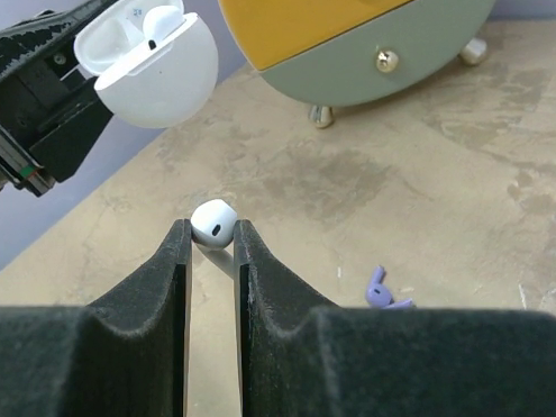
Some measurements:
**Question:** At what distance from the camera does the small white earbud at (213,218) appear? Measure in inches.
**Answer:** 5.5

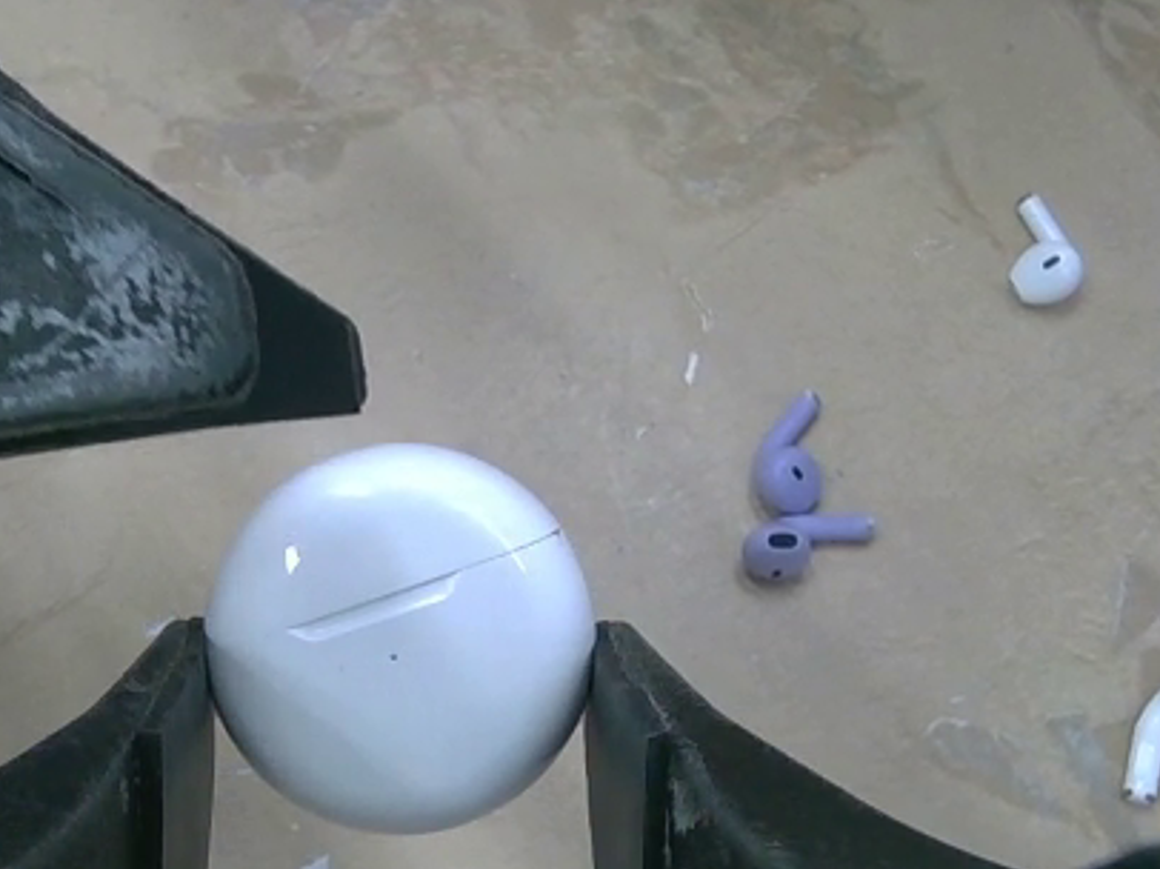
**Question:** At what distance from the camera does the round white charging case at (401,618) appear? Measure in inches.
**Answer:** 5.2

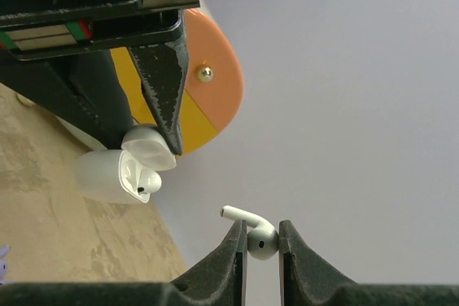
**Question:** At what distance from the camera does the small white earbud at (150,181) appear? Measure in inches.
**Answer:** 7.0

